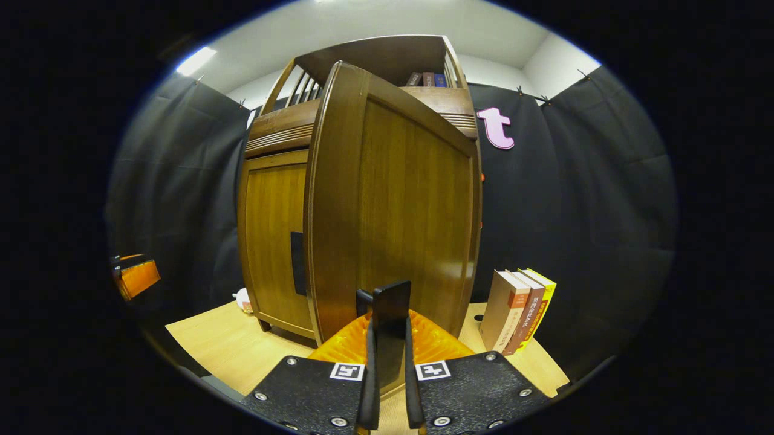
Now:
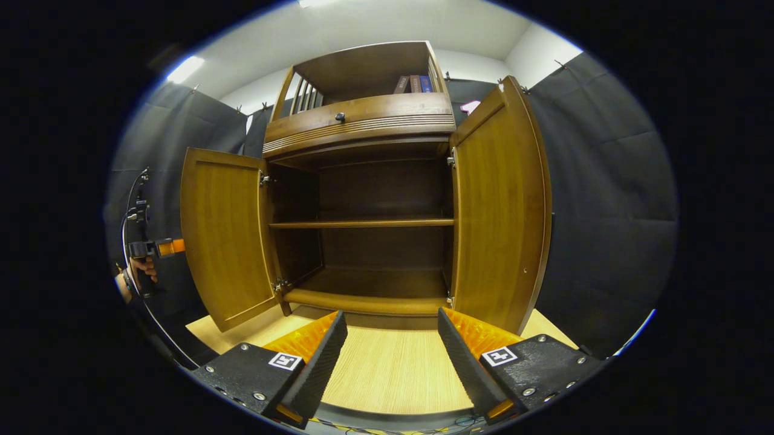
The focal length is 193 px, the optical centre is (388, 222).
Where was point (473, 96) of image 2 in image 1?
[490, 102]
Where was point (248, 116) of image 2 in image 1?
[250, 111]
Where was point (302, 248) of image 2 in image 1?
hidden
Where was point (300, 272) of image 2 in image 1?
hidden
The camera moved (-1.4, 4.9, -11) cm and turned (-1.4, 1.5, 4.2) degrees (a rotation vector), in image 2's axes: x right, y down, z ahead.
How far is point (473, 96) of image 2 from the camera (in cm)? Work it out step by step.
In image 1: (490, 102)
Lens distortion: too large to triangulate
Depth ≈ 89.9 cm
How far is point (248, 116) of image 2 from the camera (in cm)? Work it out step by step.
In image 1: (250, 111)
Lens distortion: too large to triangulate
Depth ≈ 99.1 cm
